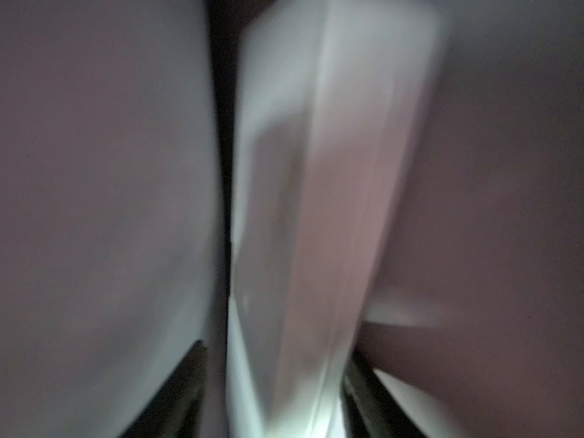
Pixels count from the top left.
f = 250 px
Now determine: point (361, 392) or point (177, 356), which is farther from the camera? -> point (177, 356)
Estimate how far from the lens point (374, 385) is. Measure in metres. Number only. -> 0.073
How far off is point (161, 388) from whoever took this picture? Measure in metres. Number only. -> 0.068
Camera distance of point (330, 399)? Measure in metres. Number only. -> 0.086
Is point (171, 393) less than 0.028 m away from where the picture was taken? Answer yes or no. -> no
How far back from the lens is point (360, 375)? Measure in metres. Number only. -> 0.078
